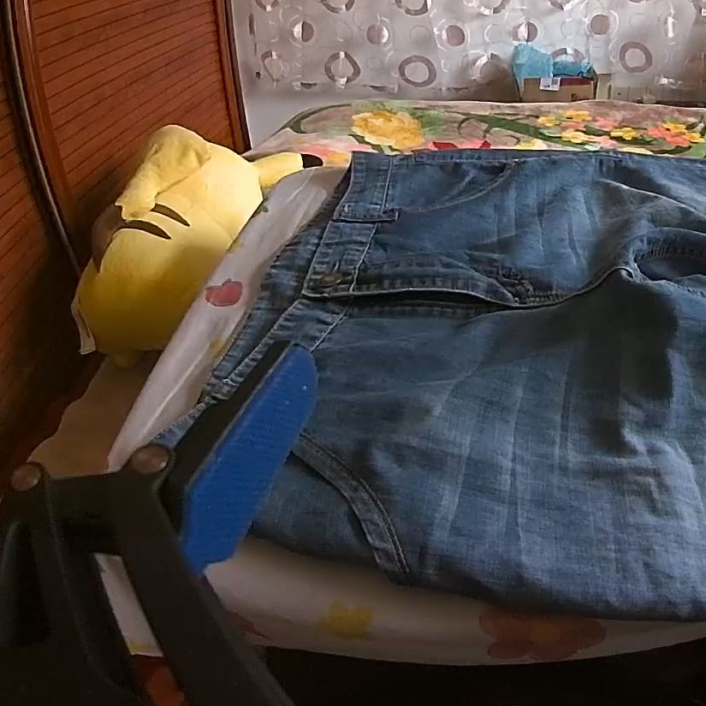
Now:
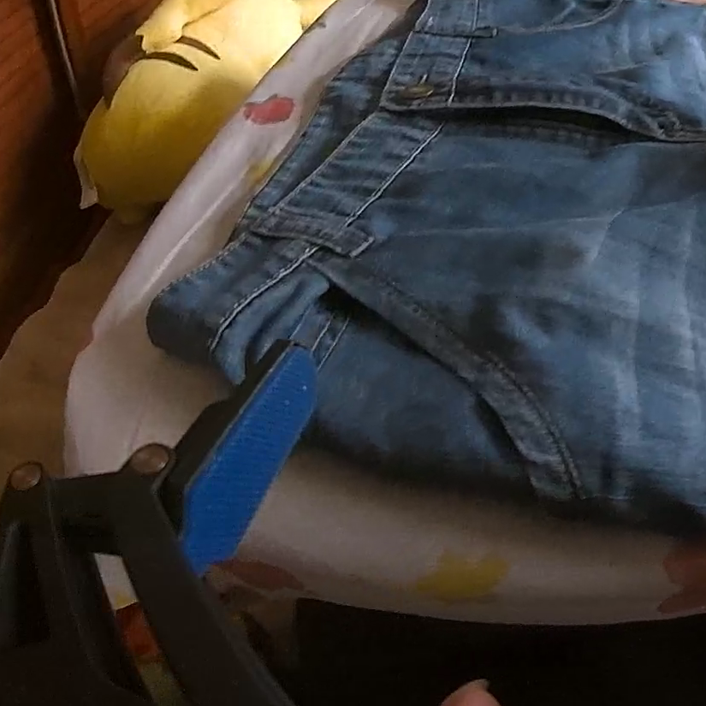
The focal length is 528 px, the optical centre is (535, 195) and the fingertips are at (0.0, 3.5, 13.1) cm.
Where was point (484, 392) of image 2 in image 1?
[354, 504]
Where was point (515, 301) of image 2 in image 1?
[381, 445]
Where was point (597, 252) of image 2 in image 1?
[441, 409]
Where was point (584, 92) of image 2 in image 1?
[451, 274]
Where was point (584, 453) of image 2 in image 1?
[409, 544]
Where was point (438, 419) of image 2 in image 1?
[323, 519]
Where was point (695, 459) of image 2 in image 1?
[485, 551]
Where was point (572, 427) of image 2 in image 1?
[403, 527]
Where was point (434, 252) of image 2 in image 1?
[331, 412]
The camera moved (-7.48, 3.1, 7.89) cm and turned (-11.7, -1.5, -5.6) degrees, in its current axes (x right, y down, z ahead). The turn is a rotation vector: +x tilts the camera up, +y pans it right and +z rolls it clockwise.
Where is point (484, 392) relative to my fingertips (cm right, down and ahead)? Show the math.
In image 1: (354, 504)
Lens distortion: too large to triangulate
Depth by eye: about 15.3 cm
Right of the camera: about -1.5 cm
Down from the camera: about 6.0 cm
Offset = (right, down, depth) - fingertips = (-1.5, 6.0, 15.3) - (0.0, 3.5, 13.1) = (-1.5, 2.5, 2.2) cm
Between the fingers? no
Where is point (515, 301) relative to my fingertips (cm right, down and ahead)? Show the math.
In image 1: (381, 445)
Lens distortion: too large to triangulate
Depth by eye: about 18.4 cm
Right of the camera = (x - centre x) * depth / focal length = (515 - 535) * 18.4 / 528 = -0.7 cm
Down from the camera = (y - centre y) * depth / focal length = (301 - 195) * 18.4 / 528 = 3.7 cm
Offset = (right, down, depth) - fingertips = (-0.7, 3.7, 18.4) - (0.0, 3.5, 13.1) = (-0.7, 0.2, 5.3) cm
Between the fingers? no
